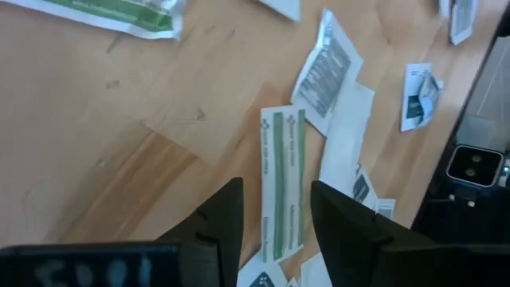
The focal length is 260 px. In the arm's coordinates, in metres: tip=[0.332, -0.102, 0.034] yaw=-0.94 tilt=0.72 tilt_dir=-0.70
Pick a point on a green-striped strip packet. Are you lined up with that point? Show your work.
Green-striped strip packet: pixel (284, 159)
Where the gripper would land if lowered vertically: (243, 177)
Gap right in the picture ~ 0.026 m
Gap up in the picture ~ 0.005 m
Picture right, in the arm's axes = (cos(yaw), sin(yaw)) = (cos(-0.94), sin(-0.94)) = (0.590, -0.808)
Picture up, in the arm's axes = (-sin(yaw), cos(yaw)) = (0.808, 0.590)
Move = gap right * picture right + gap up * picture up = 0.026 * (0.590, -0.808) + 0.005 * (0.808, 0.590) = (0.019, -0.018) m
New position = tip + move = (0.332, -0.102) + (0.019, -0.018) = (0.351, -0.120) m
Distance to move = sqrt(0.019**2 + (-0.018)**2) = 0.026 m
Lined up (within 0.02 m)? 0.026 >= 0.02, so no
